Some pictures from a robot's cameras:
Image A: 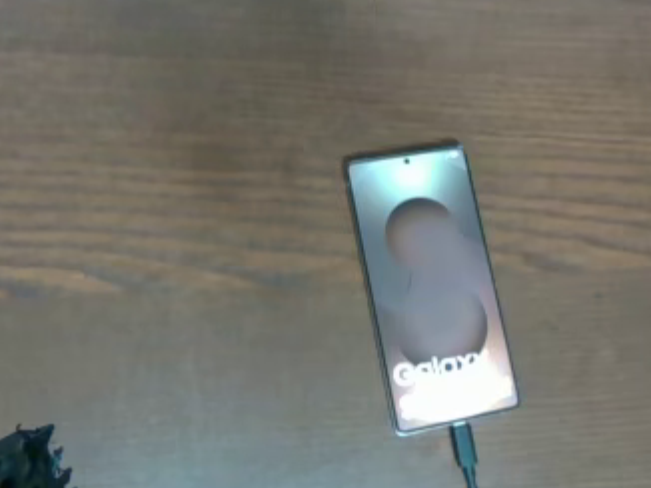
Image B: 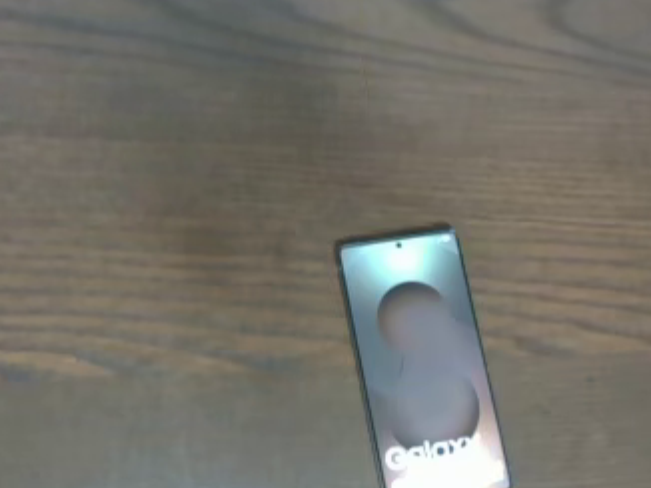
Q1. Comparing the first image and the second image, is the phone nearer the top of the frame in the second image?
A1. No

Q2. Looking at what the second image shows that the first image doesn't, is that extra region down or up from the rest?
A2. Up

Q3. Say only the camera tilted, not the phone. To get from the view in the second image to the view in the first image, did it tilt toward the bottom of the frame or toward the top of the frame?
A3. Toward the bottom of the frame

